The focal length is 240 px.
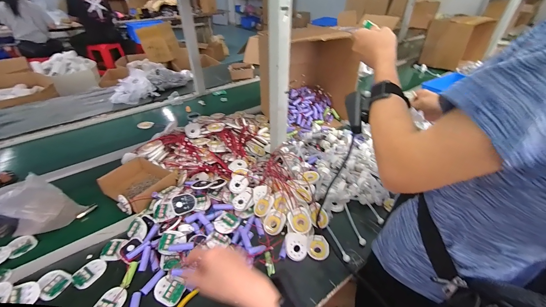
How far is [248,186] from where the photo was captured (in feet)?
2.20

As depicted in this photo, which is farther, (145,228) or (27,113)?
(27,113)

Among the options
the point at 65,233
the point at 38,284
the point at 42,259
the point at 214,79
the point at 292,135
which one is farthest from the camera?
the point at 214,79

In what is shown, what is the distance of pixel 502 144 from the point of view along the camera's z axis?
0.22 metres

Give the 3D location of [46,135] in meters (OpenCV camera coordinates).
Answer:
(-0.957, -0.075, 1.013)

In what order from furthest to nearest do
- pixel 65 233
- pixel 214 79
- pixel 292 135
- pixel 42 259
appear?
pixel 214 79 > pixel 292 135 > pixel 65 233 > pixel 42 259

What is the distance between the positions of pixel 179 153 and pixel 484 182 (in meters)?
0.69

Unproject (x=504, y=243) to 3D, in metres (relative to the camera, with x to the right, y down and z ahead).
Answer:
(0.311, 0.120, 0.322)

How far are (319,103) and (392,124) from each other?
73.2 centimetres

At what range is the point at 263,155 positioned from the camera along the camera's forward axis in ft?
2.69

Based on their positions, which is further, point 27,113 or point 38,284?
point 27,113

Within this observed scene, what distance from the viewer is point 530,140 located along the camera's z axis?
0.21 m

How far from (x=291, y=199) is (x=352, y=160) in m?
0.20

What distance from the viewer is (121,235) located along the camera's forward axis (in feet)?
1.88

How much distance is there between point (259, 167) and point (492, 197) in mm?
529

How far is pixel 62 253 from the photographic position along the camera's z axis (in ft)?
1.79

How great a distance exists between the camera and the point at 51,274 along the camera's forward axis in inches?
19.50

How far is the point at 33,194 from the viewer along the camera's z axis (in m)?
0.53

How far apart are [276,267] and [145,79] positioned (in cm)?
117.4

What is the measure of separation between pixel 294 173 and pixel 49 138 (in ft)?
3.50

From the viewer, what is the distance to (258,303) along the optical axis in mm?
337

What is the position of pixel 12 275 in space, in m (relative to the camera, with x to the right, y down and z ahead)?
(-0.548, 0.256, 0.506)

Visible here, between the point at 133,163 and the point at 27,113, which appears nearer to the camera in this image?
the point at 133,163
